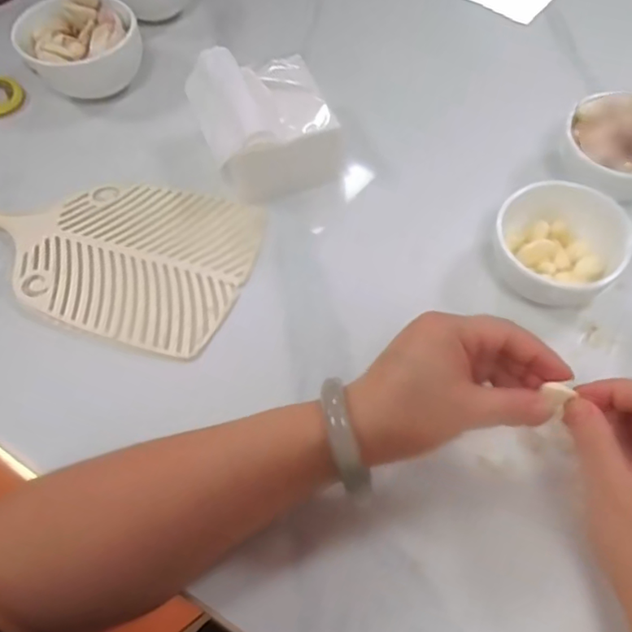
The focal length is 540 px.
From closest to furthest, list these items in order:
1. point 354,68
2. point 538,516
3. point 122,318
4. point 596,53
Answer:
point 538,516 < point 122,318 < point 354,68 < point 596,53

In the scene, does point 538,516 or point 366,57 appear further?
point 366,57

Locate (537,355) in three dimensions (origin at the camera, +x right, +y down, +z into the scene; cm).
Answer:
(11.7, 2.2, 27.0)

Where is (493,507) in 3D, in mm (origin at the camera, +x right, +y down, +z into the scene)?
(109, 118, 306)

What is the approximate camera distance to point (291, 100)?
446mm

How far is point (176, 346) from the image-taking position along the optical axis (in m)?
0.405

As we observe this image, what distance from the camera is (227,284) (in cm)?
42.8

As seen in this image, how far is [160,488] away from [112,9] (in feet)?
1.454

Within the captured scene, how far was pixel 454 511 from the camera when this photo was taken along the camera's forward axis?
1.006 ft

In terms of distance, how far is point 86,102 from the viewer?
0.567 meters

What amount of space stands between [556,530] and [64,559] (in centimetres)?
26.3

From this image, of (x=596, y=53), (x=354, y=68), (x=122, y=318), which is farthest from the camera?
(x=596, y=53)

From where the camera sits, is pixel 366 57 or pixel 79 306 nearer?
pixel 79 306

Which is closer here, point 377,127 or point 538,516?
point 538,516

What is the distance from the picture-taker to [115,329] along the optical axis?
0.417 metres

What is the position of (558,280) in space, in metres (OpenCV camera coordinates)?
(0.172, -0.024, 0.368)

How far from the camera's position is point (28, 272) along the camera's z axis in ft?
1.448

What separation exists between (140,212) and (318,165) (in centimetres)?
14.8

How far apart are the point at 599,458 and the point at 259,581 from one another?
202mm

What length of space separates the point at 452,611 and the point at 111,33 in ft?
1.708

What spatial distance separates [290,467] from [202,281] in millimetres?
202

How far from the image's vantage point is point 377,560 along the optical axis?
289 mm

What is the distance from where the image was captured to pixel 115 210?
47.4 centimetres
